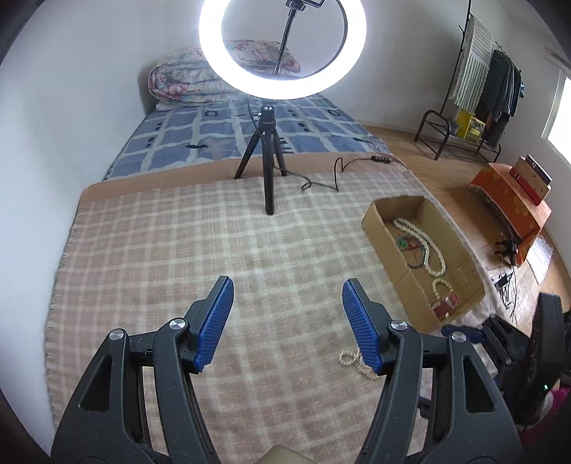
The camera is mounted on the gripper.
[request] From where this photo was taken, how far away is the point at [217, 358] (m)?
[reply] 0.241 m or so.
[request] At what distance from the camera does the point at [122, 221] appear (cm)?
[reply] Looks like 36.8 cm.
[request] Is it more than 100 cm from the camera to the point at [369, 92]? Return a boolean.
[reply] true
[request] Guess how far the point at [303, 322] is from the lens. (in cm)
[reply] Somewhere near 29.0 cm.
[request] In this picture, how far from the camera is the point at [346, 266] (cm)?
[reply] Maybe 36.1 cm.
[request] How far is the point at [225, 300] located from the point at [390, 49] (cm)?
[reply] roughly 204.8 cm
